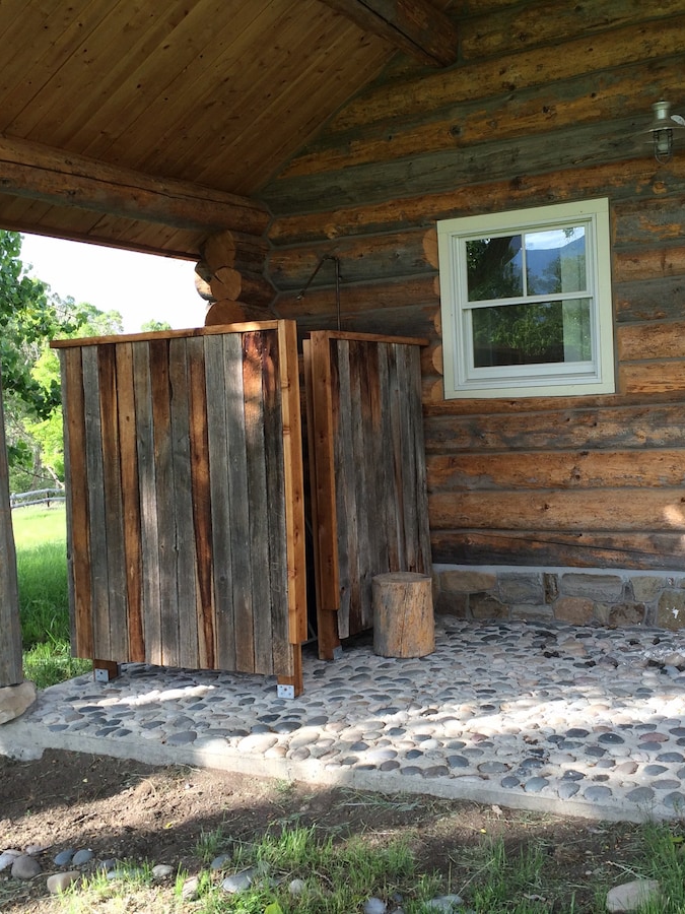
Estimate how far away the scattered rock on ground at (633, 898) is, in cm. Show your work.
Edge pixels: (605, 905), (659, 887)
Physical size ≈ 16.9 cm
Size in the image = √((659 - 605)² + (905 - 887)²) = 57 px
Focal length ≈ 940 px
Distance from the camera = focal length × physical size / size in the image = 940 × 16.9 / 57 = 278.7 cm
